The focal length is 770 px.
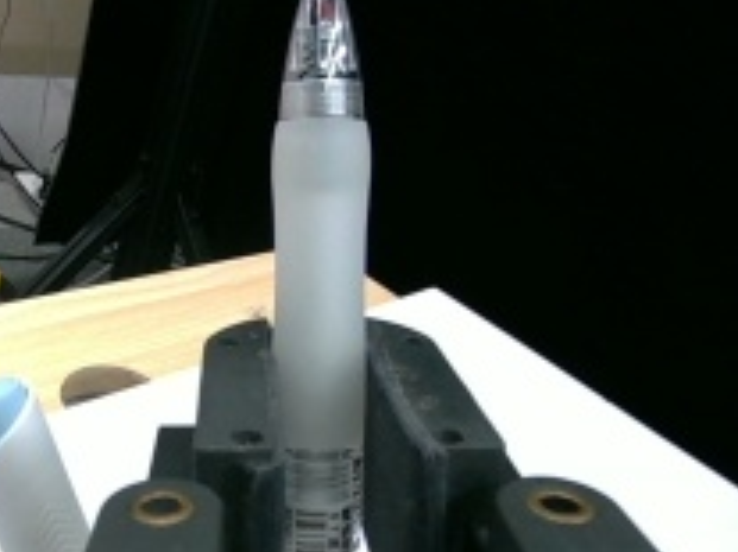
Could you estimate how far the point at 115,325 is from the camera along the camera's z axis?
390mm

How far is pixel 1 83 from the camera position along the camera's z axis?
1674 millimetres

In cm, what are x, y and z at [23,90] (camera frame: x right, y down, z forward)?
(-80.1, -43.5, 172.3)

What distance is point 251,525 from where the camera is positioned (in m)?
0.072

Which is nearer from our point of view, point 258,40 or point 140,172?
point 258,40

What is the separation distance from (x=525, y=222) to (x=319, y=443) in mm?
841

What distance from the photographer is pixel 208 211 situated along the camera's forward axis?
1.320 metres

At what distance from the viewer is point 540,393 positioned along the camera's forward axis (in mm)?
455

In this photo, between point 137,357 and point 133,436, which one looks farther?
point 137,357

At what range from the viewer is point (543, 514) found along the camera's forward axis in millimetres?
71

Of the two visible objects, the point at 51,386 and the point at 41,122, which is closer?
the point at 51,386

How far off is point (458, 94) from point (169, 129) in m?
0.528

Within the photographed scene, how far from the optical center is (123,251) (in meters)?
1.386

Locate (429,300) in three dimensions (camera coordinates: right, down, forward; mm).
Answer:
(37, 17, 508)

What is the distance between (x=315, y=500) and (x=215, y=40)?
1194 millimetres

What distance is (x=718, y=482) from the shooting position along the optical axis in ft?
1.446

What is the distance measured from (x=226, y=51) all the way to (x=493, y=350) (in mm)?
884
